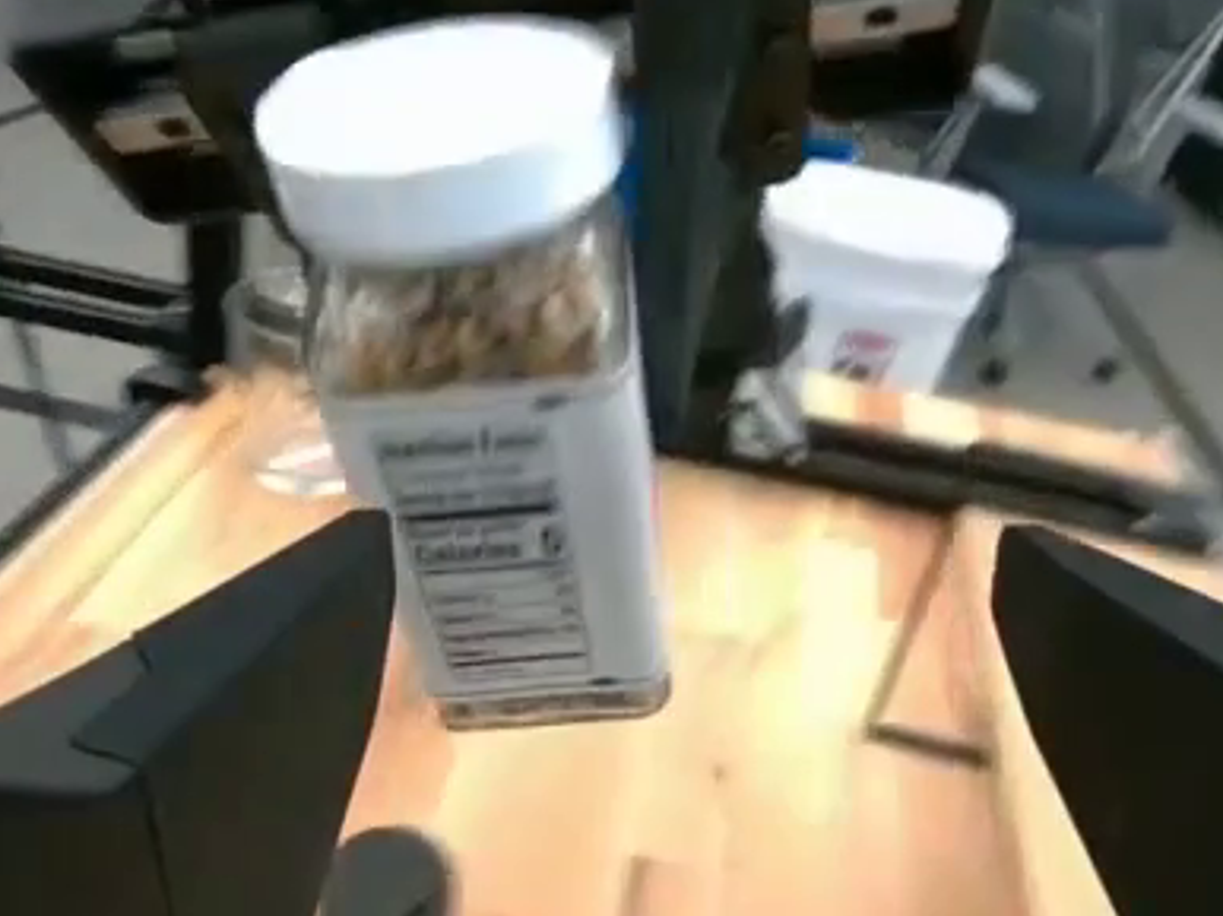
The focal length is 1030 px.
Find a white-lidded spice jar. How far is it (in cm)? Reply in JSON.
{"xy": [441, 131], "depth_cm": 11.6}
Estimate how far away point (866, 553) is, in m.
0.70
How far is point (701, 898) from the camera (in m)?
0.46
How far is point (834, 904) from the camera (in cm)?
46.2
